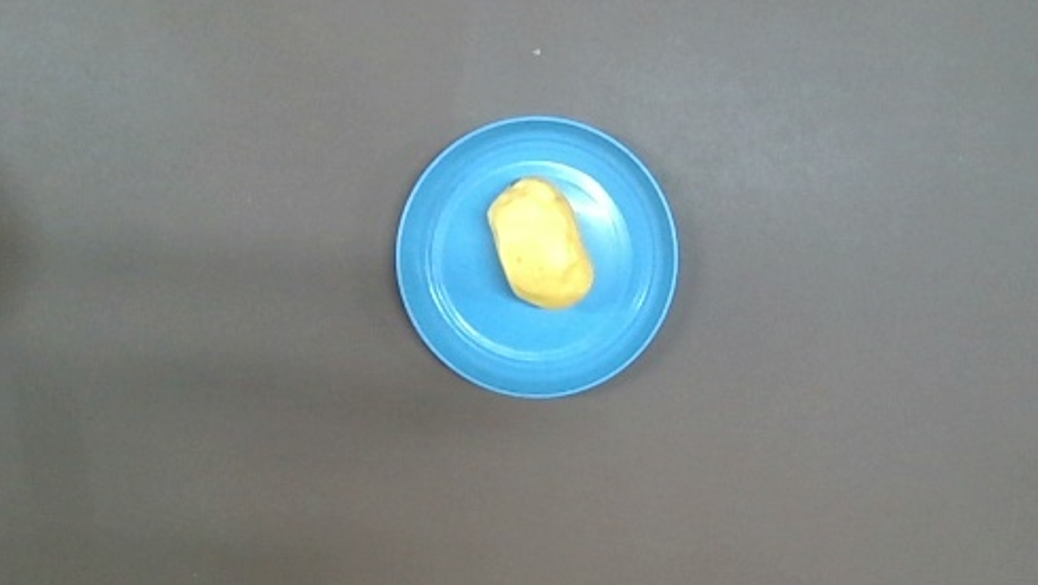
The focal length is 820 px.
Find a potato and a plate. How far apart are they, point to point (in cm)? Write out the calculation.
Potato: pixel (545, 255), depth ≈ 54.4 cm
Plate: pixel (515, 348), depth ≈ 59.8 cm
Offset across the image ≈ 6.8 cm
Depth offset = 59.8 - 54.4 = 5.4 cm
Total distance = √(offset across the image² + depth offset²) = √(6.8² + 5.4²) = 8.7 cm
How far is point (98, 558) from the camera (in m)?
0.63
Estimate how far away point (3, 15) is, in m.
0.57
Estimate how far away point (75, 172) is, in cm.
58.4
